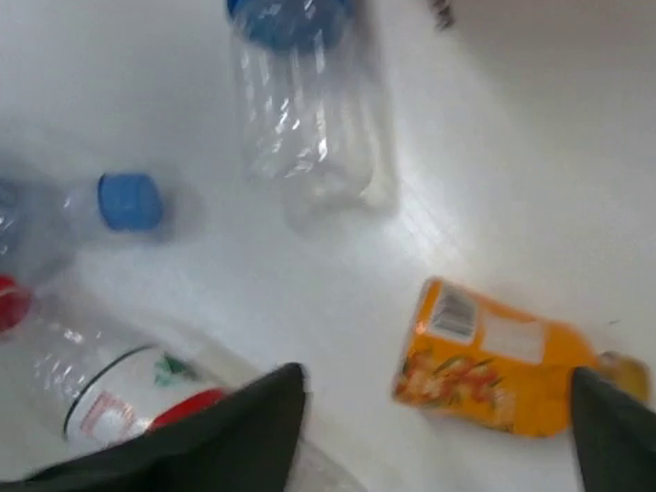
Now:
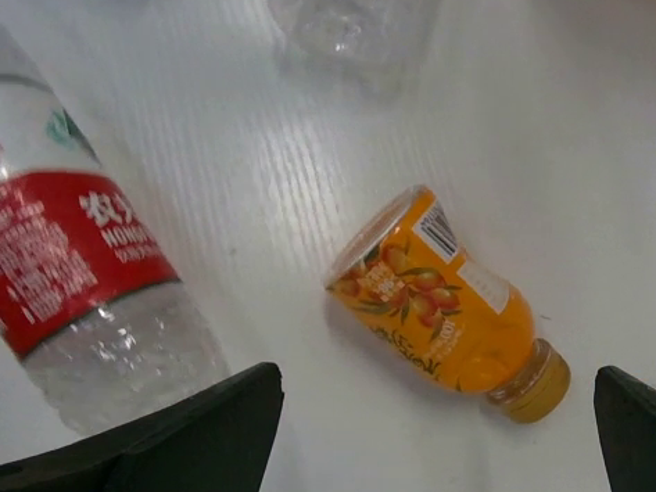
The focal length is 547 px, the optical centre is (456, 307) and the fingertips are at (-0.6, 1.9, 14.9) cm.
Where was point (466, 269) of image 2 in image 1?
[489, 340]
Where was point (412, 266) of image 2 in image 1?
[441, 361]
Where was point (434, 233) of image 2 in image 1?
[447, 324]
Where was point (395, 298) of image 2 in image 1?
[444, 391]
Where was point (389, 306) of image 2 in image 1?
[442, 399]
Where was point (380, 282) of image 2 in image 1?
[424, 384]
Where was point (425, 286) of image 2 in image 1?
[461, 371]
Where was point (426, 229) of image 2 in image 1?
[439, 324]
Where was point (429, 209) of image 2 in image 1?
[435, 305]
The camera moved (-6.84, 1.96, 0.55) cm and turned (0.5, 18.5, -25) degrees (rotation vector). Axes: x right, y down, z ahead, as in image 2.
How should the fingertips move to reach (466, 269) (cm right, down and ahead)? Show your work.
In image 1: (489, 340)
Lens distortion: small
Corrected for the turn = (489, 340) rotated by (-0.5, -18.5, 25) degrees = (296, 318)
Parallax in x = 296 - 466 = -170 px
Pixels from centre = 296 - 456 = -160 px
Depth = (focal length × move right - pixels from centre × move ahead) / parallax = (547 × (-6.84) - (-160) × 0.55) / (-170) = (-3741.48 - (-88)) / (-170) = -3653.48 / (-170) = 21.5 cm
Right of the camera = (x - centre x) × depth / focal length = (466 - 456) × 21.5 / 547 = 0.4 cm
Down from the camera = (y - centre y) × depth / focal length = (269 - 307) × 21.5 / 547 = -1.5 cm
From the fingertips = (right, down, depth) - fingertips = (0.4, -1.5, 21.5) - (-0.6, 1.9, 14.9) = (1.0, -3.4, 6.6) cm
Between the fingers? no
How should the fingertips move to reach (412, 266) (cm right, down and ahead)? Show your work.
In image 1: (441, 361)
Lens distortion: small
Corrected for the turn = (441, 361) rotated by (-0.5, -18.5, 25) degrees = (237, 317)
Parallax in x = 237 - 412 = -175 px
Pixels from centre = 237 - 456 = -219 px
Depth = (focal length × move right - pixels from centre × move ahead) / parallax = (547 × (-6.84) - (-219) × 0.55) / (-175) = (-3741.48 - (-120.45)) / (-175) = -3621.03 / (-175) = 20.7 cm
Right of the camera = (x - centre x) × depth / focal length = (412 - 456) × 20.7 / 547 = -1.7 cm
Down from the camera = (y - centre y) × depth / focal length = (266 - 307) × 20.7 / 547 = -1.6 cm
From the fingertips = (right, down, depth) - fingertips = (-1.7, -1.6, 20.7) - (-0.6, 1.9, 14.9) = (-1.1, -3.5, 5.8) cm
Between the fingers? no
